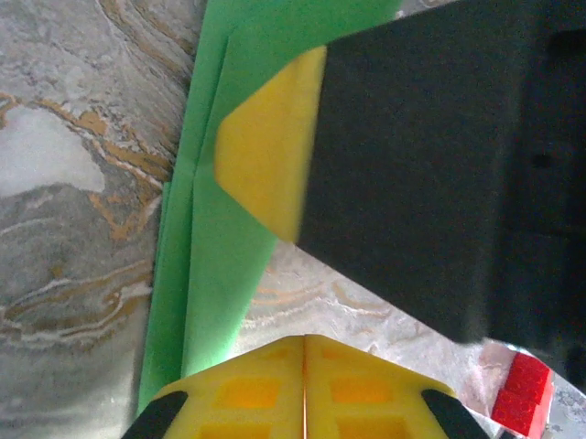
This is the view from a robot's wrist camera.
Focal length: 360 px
[request] Estimate how far from the lens point 332,290 is. Tell me briefly.
[reply] Maybe 0.145 m.
[request] Is the distance from the camera to point 174,104 smaller than the distance from the camera to point 540,380? Yes or no?
[reply] yes
[request] What's nearer the camera in this picture, point 471,366 or point 318,142? Answer in a sentence.
[reply] Pretty sure it's point 318,142.
[request] how far away is point 332,290 from point 540,380
Tell me briefly.
[reply] About 0.330 m, straight-line.
[request] Please estimate how far point 471,366 lies from point 174,104. Answer in a sentence.
[reply] It's about 0.293 m.
